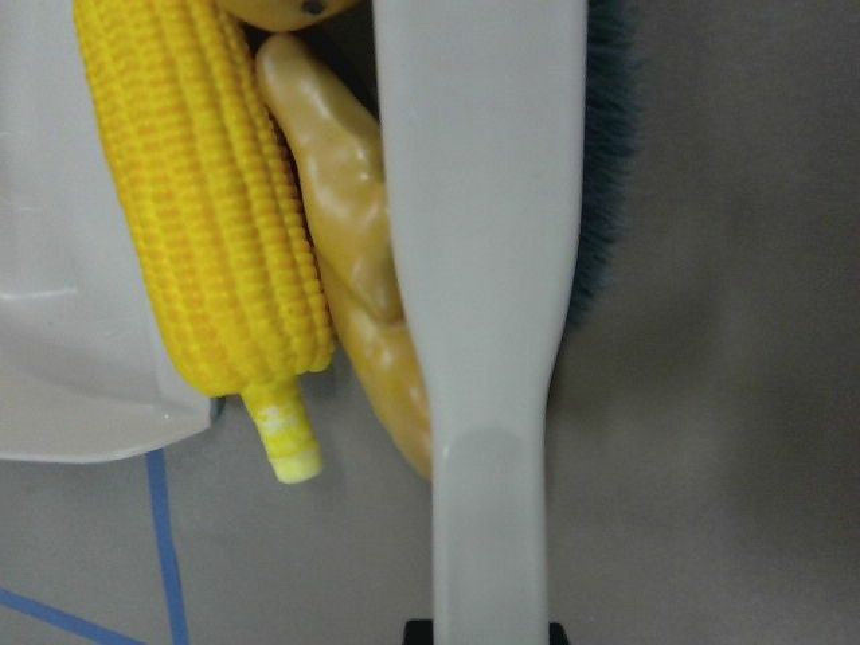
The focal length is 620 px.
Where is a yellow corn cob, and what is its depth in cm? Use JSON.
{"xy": [195, 155], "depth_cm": 15.5}
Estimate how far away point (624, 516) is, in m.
0.176
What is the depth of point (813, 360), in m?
0.147
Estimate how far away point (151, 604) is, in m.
0.276
